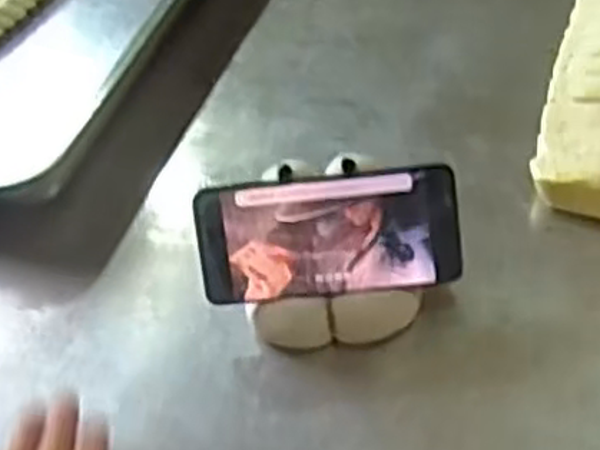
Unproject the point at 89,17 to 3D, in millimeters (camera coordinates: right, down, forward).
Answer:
(-200, -198, 917)

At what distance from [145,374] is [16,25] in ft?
1.455

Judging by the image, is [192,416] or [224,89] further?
[224,89]

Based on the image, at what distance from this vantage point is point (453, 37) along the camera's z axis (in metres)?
0.786

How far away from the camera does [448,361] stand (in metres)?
0.582

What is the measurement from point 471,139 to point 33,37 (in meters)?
0.448

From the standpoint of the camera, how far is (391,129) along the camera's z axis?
73.0cm

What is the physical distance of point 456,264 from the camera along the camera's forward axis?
0.584 meters

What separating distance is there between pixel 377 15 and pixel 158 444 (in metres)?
0.439

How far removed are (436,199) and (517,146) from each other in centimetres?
14.4

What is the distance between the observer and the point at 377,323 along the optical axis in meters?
0.597

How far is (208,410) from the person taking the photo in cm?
59.1

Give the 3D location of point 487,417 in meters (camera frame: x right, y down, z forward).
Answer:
(0.111, 0.114, 0.546)

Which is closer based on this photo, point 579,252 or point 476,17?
point 579,252

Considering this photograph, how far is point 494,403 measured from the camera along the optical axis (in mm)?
552

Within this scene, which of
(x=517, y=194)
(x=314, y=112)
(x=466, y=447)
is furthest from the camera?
(x=314, y=112)

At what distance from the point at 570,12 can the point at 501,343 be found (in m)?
0.326

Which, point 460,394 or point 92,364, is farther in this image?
point 92,364

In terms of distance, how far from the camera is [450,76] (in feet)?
2.486

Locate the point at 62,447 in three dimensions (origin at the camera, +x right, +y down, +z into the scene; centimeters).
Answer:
(-13.8, 13.0, 56.5)

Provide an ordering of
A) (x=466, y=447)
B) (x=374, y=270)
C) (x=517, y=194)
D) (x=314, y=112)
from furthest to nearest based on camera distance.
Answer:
(x=314, y=112)
(x=517, y=194)
(x=374, y=270)
(x=466, y=447)

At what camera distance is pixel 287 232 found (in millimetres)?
588

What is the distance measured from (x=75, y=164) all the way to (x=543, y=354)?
0.391 meters
